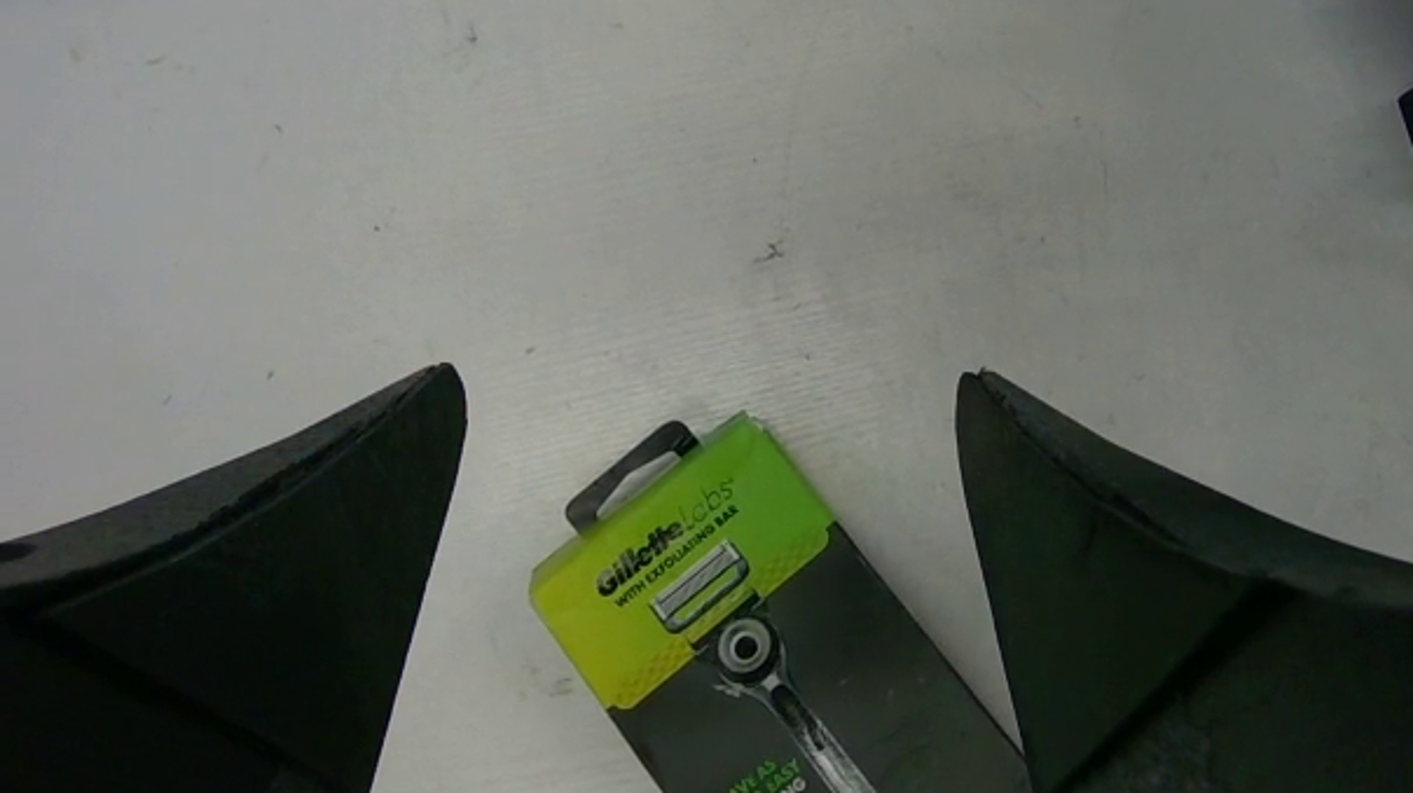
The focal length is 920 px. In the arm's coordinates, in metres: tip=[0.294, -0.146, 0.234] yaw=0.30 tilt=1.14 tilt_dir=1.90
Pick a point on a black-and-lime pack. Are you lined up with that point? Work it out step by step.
Black-and-lime pack: at (782, 695)
Going straight down, the gripper lands at: (768, 456)
Error right in the image ≈ 0.005 m
Error up in the image ≈ -0.075 m
Image right, in the arm's axes = (cos(yaw), sin(yaw)) = (cos(0.30), sin(0.30)) = (0.955, 0.296)
Image up, in the arm's axes = (-sin(yaw), cos(yaw)) = (-0.296, 0.955)
Move = error right * image right + error up * image up = 0.005 * (0.955, 0.296) + (-0.075) * (-0.296, 0.955) = (0.027, -0.070) m
New position = tip + move = (0.294, -0.146) + (0.027, -0.070) = (0.321, -0.216) m
Length of the move = sqrt(0.027^2 + (-0.070)^2) = 0.075 m
Lined up (within 0.02 m)? 0.075 >= 0.02, so no
